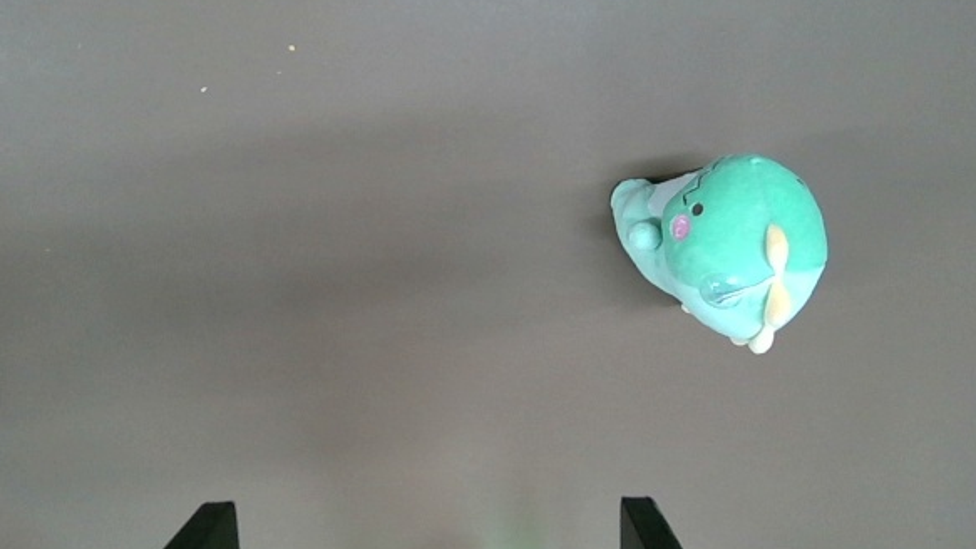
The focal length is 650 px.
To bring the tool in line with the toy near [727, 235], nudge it right.
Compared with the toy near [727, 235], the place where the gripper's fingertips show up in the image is lower.
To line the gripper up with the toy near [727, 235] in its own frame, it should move 6.8 in right and 2.2 in up.
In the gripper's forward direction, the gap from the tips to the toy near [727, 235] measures 9.7 in.
